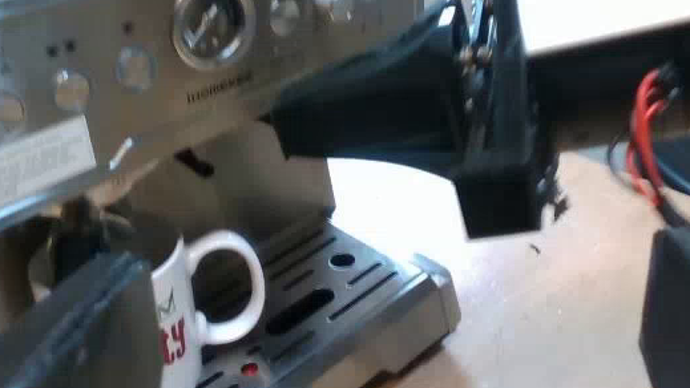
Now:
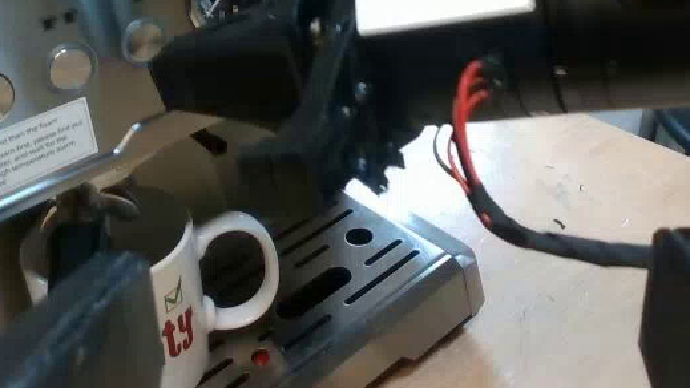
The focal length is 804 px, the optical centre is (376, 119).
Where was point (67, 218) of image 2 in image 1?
[70, 227]
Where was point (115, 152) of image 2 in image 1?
[110, 166]
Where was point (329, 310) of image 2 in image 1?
[313, 326]
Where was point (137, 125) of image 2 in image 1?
[130, 142]
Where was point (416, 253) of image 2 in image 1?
[396, 273]
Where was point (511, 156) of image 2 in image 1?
hidden
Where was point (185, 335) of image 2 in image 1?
[178, 345]
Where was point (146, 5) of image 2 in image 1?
[136, 37]
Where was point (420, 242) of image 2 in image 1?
[399, 264]
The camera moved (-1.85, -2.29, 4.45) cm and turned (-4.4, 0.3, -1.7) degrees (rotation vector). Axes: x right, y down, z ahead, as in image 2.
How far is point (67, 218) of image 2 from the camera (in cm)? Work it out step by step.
In image 1: (70, 227)
Lens distortion: small
With the camera's turn undone = (70, 227) rotated by (4.4, -0.3, 1.7) degrees = (65, 156)
Parallax in y = 156 − 218 = -62 px
Pixels from centre = 156 − 119 = 37 px
Depth = (focal length × move down − pixels from centre × move ahead) / parallax = (804 × (-2.29) − 37 × 4.45) / (-62) = (-1841.16 − 164.65) / (-62) = -2005.81 / (-62) = 32.4 cm
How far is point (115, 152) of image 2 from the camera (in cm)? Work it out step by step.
In image 1: (110, 166)
Lens distortion: small
With the camera's turn undone = (110, 166) rotated by (4.4, -0.3, 1.7) degrees = (105, 96)
Parallax in y = 96 − 152 = -56 px
Pixels from centre = 96 − 119 = -23 px
Depth = (focal length × move down − pixels from centre × move ahead) / parallax = (804 × (-2.29) − (-23) × 4.45) / (-56) = (-1841.16 − (-102.35)) / (-56) = -1738.81 / (-56) = 31.1 cm
